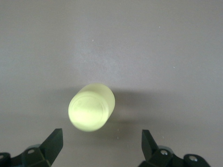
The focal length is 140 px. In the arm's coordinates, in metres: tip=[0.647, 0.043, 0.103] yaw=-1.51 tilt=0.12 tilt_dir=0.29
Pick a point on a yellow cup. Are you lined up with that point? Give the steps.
Yellow cup: pixel (91, 106)
Spot straight below the gripper: (104, 126)
Error right in the picture ≈ -0.017 m
Error up in the picture ≈ 0.029 m
Picture right, in the arm's axes = (cos(yaw), sin(yaw)) = (cos(-1.51), sin(-1.51)) = (0.061, -0.998)
Picture up, in the arm's axes = (-sin(yaw), cos(yaw)) = (0.998, 0.061)
Move = error right × picture right + error up × picture up = -0.017 × (0.061, -0.998) + 0.029 × (0.998, 0.061) = (0.028, 0.019) m
Target = tip + move = (0.647, 0.043) + (0.028, 0.019) = (0.675, 0.062) m
Length of the move = √(0.028² + 0.019²) = 0.034 m
Lined up (within 0.02 m)? 0.034 ≥ 0.02, so no
